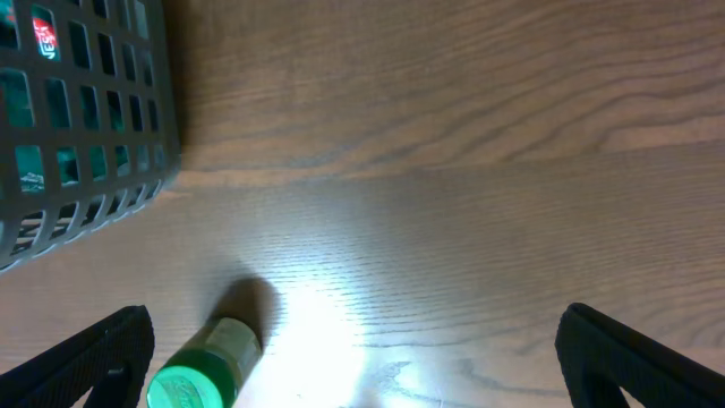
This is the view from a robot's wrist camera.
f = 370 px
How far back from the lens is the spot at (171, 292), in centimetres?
About 36.9 cm
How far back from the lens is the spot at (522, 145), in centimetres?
About 30.9 cm
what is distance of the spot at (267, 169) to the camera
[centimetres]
About 33.7 cm
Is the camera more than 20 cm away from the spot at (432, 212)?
Yes
